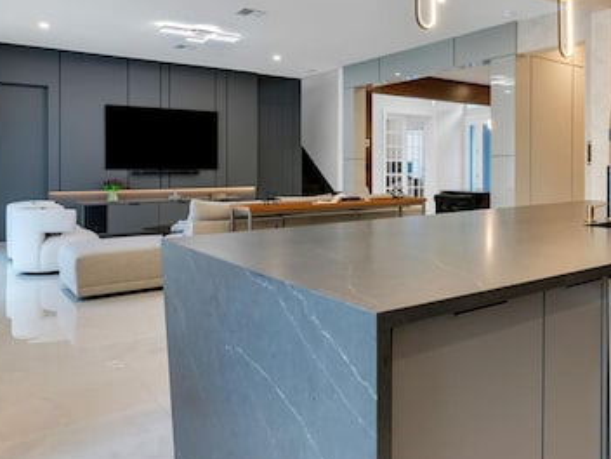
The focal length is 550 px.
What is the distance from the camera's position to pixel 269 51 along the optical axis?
8316mm

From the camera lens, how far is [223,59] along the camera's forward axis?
9.15 meters

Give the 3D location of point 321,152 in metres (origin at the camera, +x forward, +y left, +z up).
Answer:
(10.35, -0.35, 1.47)

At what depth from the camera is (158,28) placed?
23.4ft

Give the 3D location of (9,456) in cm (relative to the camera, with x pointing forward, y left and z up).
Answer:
(242, 112, -87)

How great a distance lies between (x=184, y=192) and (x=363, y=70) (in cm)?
367

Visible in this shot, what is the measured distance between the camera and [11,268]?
6.70 meters

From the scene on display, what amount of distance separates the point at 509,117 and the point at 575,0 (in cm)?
204

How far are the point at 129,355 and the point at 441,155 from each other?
34.2 feet

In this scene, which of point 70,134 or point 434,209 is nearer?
point 70,134

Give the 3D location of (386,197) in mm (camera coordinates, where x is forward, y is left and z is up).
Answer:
(5942, -902, 356)

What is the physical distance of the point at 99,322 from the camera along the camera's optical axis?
4289 millimetres

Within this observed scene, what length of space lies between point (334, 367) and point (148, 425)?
6.10 feet

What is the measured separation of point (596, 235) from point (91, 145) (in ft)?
28.5

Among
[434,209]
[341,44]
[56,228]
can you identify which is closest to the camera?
[56,228]

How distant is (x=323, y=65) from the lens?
9274mm

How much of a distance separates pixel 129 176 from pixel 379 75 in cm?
446

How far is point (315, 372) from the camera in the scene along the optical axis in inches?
41.9

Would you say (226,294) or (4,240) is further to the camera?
(4,240)

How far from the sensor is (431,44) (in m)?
7.41

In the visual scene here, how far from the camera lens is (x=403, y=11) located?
5.93 metres

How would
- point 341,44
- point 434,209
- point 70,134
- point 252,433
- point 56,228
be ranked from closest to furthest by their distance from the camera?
point 252,433
point 56,228
point 341,44
point 70,134
point 434,209

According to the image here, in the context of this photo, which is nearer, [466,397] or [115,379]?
[466,397]
